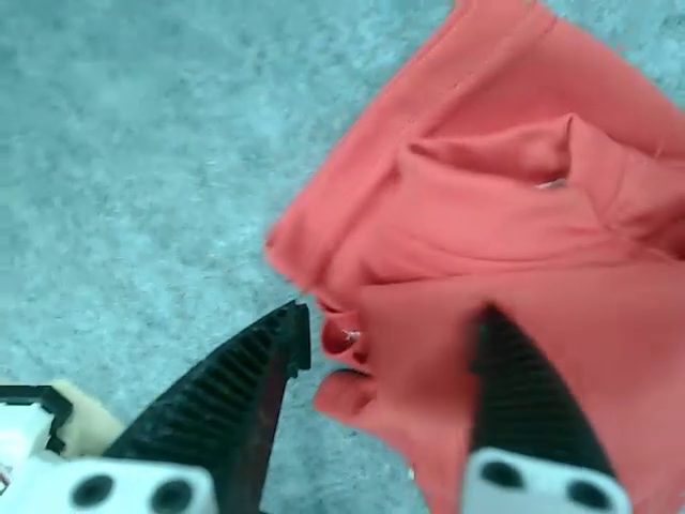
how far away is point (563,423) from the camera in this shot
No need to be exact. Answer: 9cm
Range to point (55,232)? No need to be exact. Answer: 17cm
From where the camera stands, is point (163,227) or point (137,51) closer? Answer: Point (137,51)
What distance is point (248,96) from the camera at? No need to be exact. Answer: 14cm
